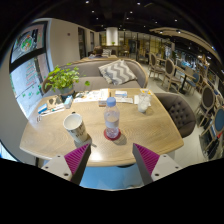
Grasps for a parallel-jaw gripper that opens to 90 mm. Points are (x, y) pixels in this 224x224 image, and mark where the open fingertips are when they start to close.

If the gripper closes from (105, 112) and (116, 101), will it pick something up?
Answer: Yes

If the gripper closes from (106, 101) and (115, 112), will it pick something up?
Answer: Yes

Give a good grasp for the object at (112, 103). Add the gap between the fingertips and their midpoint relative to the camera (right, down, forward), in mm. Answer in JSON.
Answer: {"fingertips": [[102, 108], [117, 102]], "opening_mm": 65, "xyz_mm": [-10, -22, 314]}

